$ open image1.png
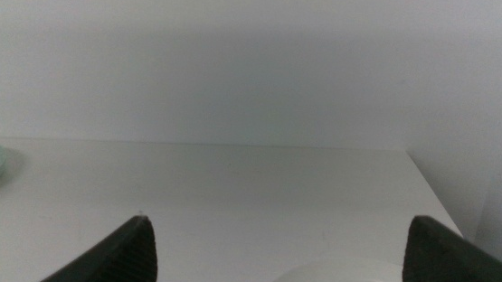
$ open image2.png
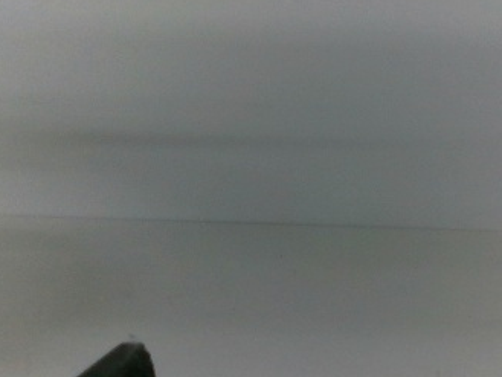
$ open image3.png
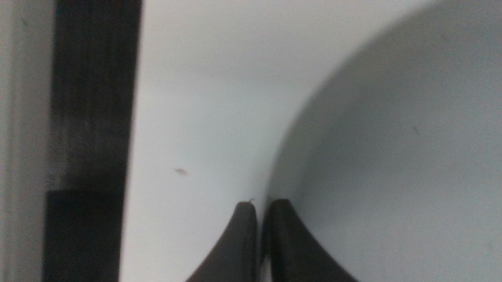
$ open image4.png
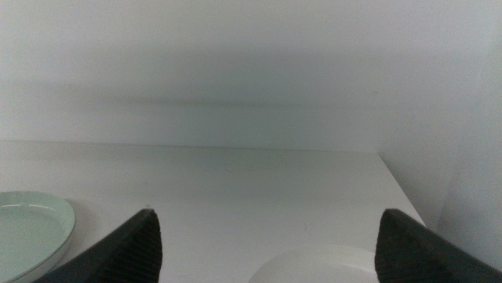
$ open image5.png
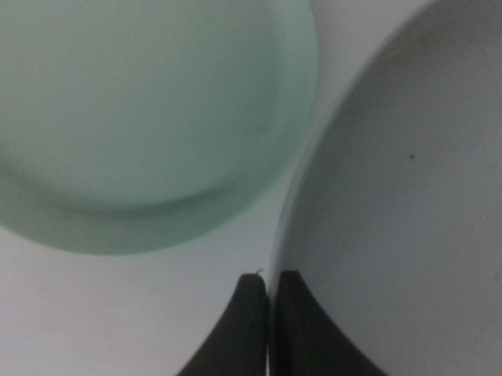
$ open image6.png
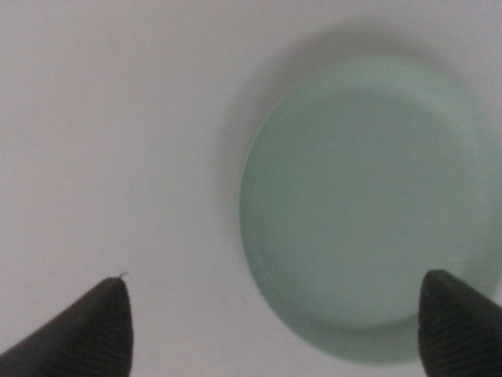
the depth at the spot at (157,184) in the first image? 21.4 in
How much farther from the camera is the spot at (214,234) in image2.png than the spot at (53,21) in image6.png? 14.2 in
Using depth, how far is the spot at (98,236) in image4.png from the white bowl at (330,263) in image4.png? 10.4 in
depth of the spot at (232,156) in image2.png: 25.8 in
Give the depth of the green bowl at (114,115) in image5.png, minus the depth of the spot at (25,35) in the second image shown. -15.7 in
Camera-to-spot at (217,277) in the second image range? 22.2 in
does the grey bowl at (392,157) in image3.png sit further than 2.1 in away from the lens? yes
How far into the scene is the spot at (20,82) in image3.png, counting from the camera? 5.6 in
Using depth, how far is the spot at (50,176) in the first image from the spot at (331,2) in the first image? 17.8 in
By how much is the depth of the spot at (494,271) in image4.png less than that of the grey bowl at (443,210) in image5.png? 3.4 in
